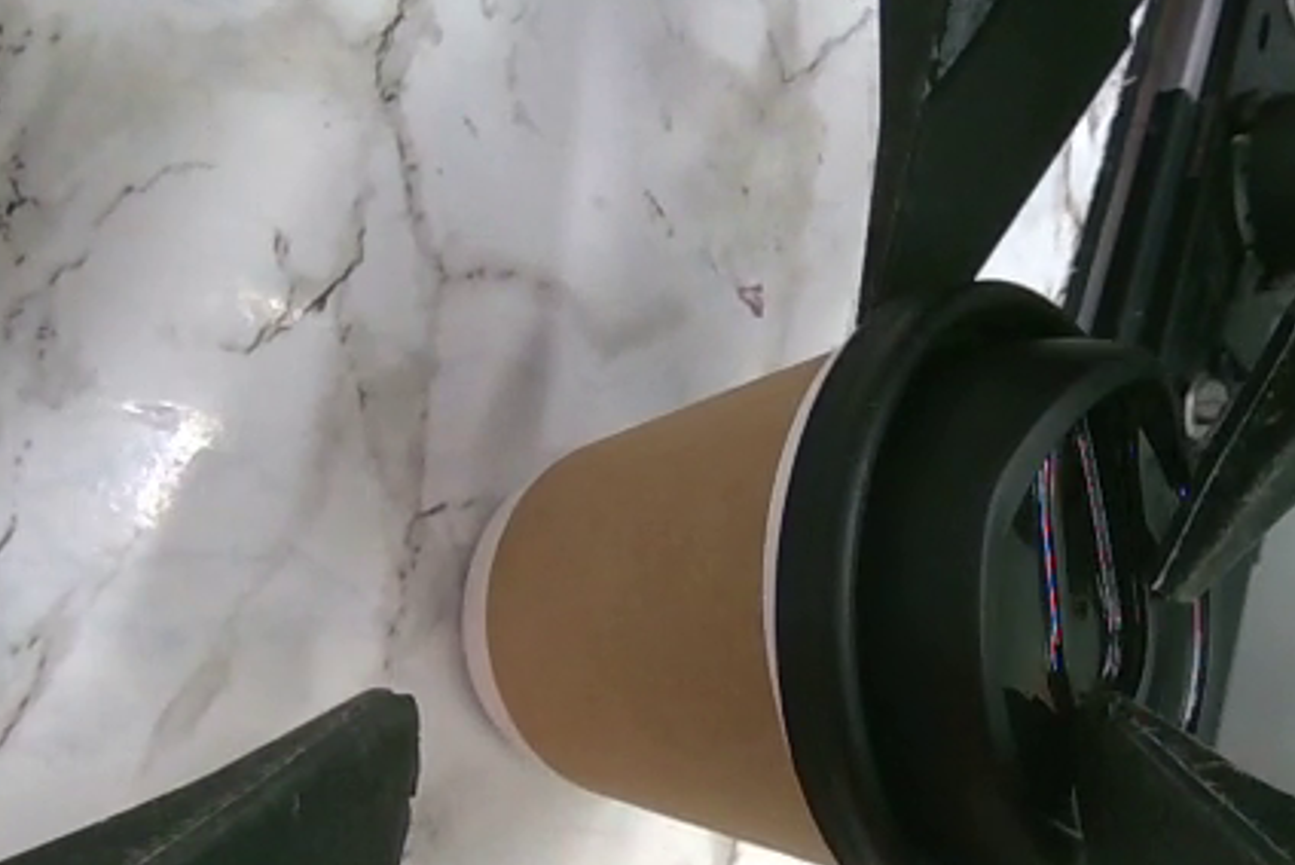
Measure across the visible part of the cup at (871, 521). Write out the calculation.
Physical size ≈ 7.7 cm
Edges: (742, 839), (967, 287)
Size in pixels = √((967 − 742)² + (839 − 287)²) = 596 px
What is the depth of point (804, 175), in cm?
27.0
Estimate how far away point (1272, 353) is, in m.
0.138
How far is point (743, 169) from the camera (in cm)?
25.6
